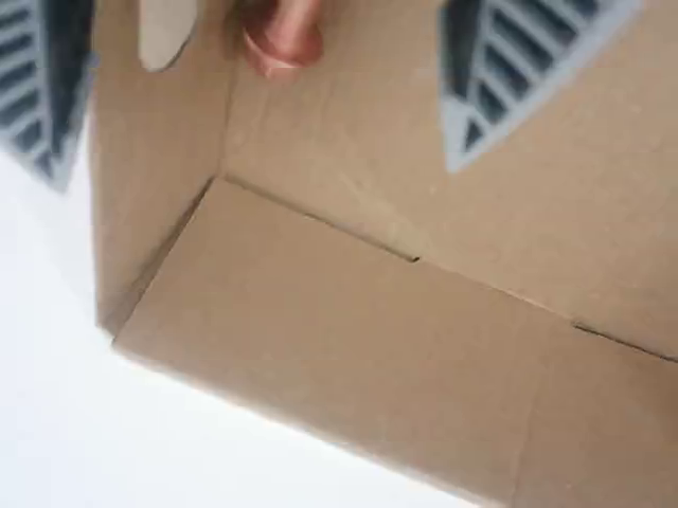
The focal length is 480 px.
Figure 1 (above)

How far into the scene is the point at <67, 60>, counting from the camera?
16.9 cm.

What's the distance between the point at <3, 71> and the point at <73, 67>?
2.2 cm.

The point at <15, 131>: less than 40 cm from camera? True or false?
True.

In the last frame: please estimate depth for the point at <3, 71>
16.2 cm.

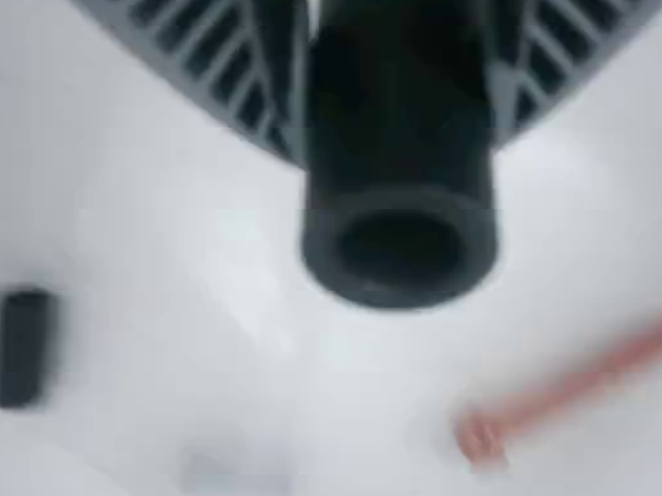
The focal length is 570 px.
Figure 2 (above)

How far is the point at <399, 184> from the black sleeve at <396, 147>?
0.7 cm.

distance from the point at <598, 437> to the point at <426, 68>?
22.9 cm.

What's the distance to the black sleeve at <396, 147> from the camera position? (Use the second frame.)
10.6 cm.

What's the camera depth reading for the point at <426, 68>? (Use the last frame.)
11.4 cm.

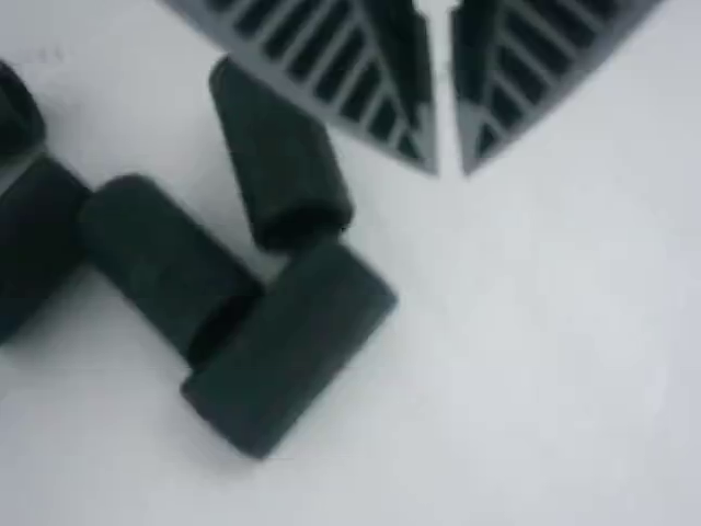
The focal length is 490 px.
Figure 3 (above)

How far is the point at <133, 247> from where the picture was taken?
15.0 cm.

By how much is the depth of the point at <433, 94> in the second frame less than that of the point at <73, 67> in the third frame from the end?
5.8 cm.

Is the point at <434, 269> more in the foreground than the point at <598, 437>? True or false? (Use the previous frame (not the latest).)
True.

